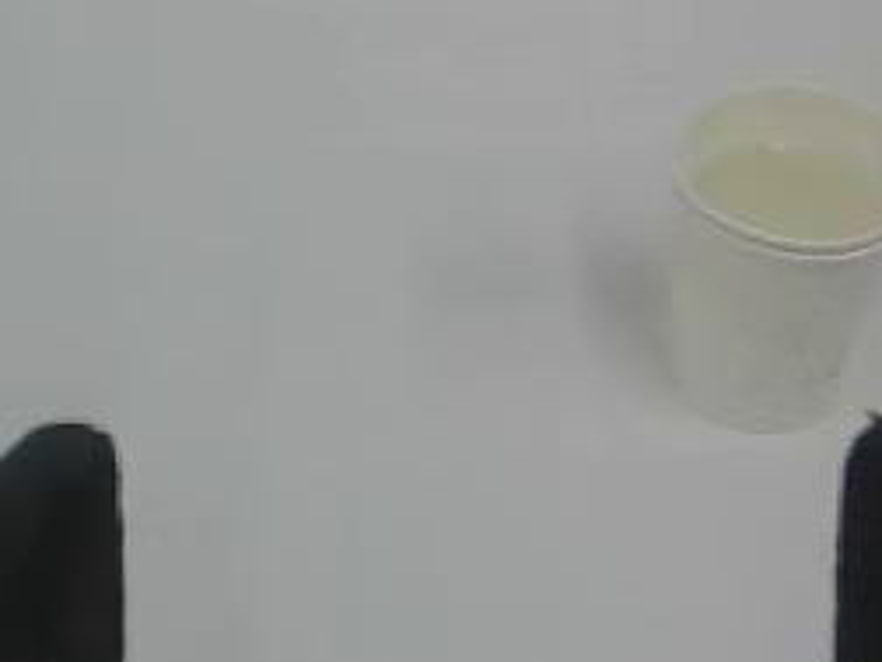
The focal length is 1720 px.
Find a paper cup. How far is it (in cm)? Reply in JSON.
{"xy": [782, 253], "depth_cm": 46.2}
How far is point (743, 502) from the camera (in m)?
0.488
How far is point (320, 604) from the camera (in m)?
0.456
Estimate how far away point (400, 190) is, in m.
0.589
